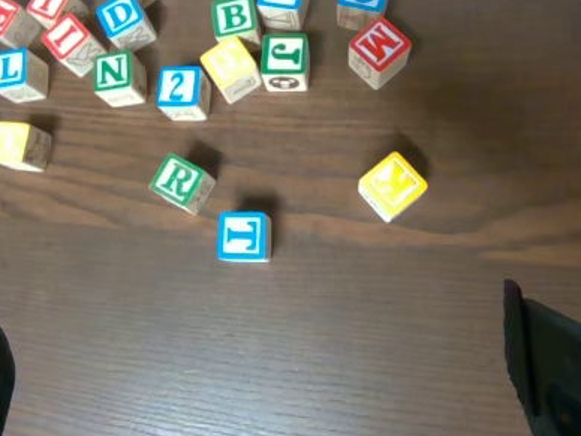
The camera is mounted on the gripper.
how wide would u say the blue-topped cube seen at 244,246 is
Tell me briefly. In reality, the blue-topped cube seen at 244,246 is 3 cm wide.
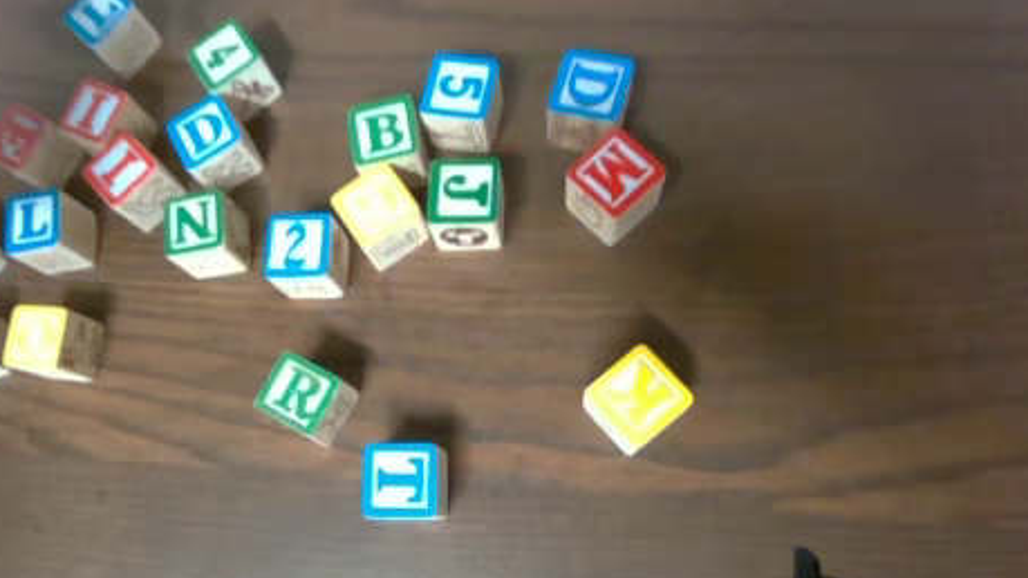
how wide would u say the yellow cube seen at 377,207 is
Tell me briefly. In reality, the yellow cube seen at 377,207 is 3 cm wide.
